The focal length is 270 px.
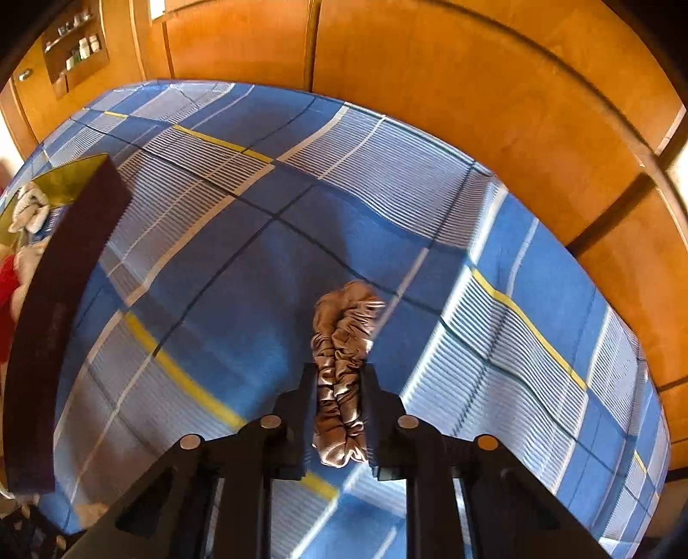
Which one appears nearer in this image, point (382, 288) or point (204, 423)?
point (204, 423)

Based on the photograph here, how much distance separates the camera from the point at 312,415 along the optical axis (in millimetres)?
88

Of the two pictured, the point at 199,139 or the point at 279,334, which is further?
the point at 199,139

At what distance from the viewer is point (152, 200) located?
0.16 m

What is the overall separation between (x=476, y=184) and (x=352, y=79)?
0.592 feet

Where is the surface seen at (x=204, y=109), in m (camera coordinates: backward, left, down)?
(-0.221, 0.158, -0.225)

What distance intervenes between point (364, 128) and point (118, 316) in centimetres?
24.7

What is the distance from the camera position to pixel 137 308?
12.5cm

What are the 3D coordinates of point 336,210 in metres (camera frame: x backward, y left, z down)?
(-0.170, 0.001, -0.060)

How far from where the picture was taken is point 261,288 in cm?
14.1

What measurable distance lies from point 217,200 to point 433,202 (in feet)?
0.52

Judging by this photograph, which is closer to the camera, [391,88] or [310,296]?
[310,296]

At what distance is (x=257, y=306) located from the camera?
0.450 ft

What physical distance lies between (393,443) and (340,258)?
110 millimetres

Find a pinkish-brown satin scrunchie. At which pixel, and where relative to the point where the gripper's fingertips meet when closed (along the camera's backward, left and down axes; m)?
(342, 373), offset (0.019, -0.001, -0.005)

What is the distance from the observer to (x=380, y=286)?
152 millimetres

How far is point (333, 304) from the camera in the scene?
0.12 metres

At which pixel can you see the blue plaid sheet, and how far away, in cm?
(240, 283), 14.0 cm

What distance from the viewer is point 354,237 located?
164 mm
